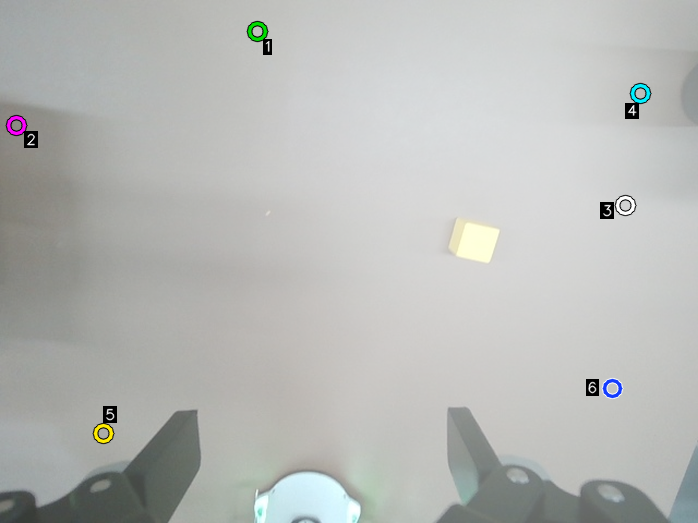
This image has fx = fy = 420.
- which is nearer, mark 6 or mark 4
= mark 4
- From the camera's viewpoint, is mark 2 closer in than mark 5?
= yep
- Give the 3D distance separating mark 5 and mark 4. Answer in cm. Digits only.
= 99
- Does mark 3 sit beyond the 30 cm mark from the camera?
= yep
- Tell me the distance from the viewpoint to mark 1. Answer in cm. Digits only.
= 55
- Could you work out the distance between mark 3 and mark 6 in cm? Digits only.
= 31
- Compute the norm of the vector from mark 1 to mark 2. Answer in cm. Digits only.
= 36
